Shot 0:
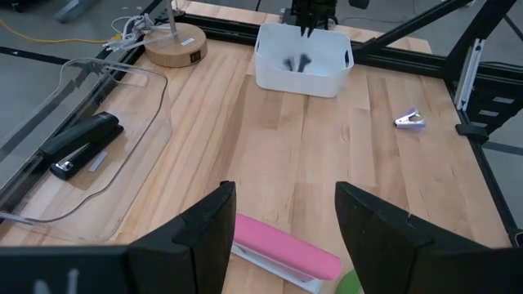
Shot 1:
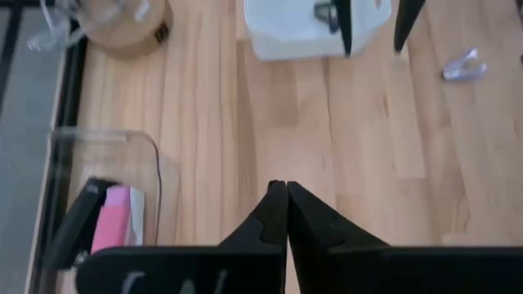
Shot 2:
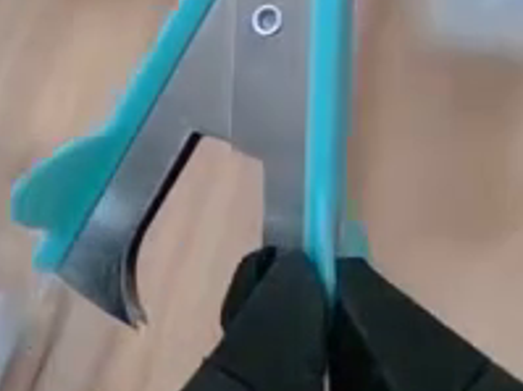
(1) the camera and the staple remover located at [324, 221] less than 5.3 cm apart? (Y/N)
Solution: N.
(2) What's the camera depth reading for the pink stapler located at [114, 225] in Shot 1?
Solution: 31.0 cm.
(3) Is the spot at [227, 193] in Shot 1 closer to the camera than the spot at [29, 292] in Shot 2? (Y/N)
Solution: Y.
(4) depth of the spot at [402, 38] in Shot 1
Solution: 20.9 cm.
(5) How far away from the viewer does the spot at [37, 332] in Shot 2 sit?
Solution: 44.2 cm.
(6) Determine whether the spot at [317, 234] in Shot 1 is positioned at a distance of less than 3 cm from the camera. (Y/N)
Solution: N.
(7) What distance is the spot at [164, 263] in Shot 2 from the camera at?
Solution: 44.7 cm.
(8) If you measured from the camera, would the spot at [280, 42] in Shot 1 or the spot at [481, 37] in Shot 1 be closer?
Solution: The spot at [280, 42] in Shot 1.
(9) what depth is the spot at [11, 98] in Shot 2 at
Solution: 49.7 cm.
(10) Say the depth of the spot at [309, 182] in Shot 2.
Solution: 11.3 cm.
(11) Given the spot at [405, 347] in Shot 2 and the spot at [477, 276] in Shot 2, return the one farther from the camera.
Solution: The spot at [477, 276] in Shot 2.
